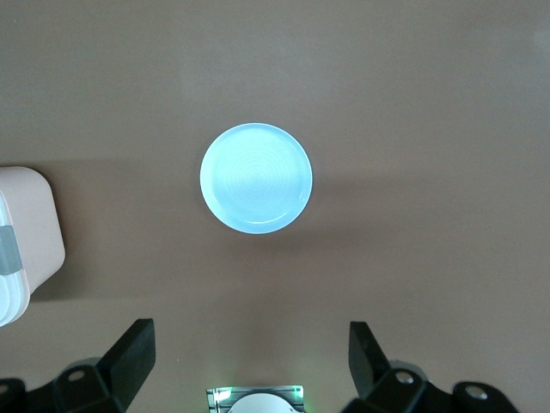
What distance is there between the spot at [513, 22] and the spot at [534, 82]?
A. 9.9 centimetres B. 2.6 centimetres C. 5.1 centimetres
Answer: A
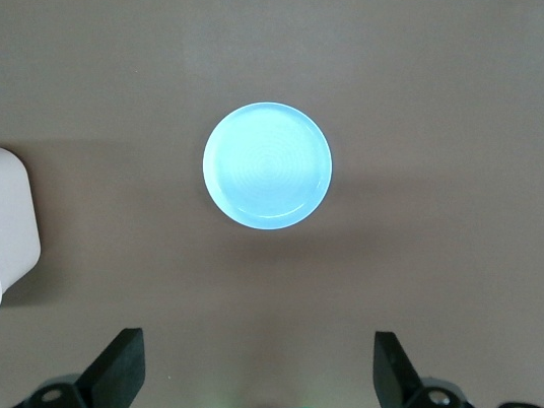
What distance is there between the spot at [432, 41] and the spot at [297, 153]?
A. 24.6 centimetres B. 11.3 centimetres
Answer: A
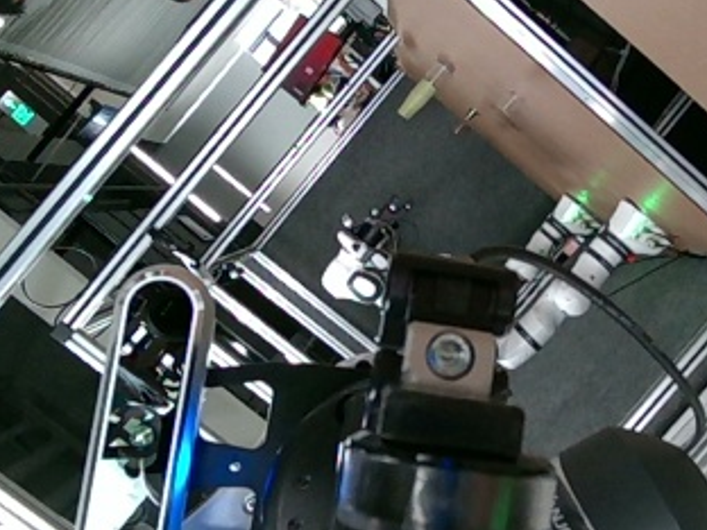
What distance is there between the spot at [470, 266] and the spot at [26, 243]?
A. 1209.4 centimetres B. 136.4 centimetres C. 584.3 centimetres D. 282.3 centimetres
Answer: B
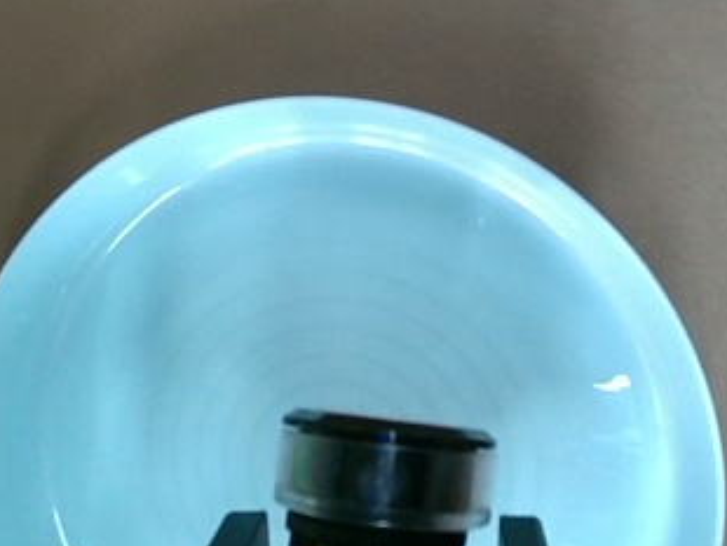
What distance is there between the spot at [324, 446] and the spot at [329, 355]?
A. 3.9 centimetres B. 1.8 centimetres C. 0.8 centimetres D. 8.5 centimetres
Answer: D
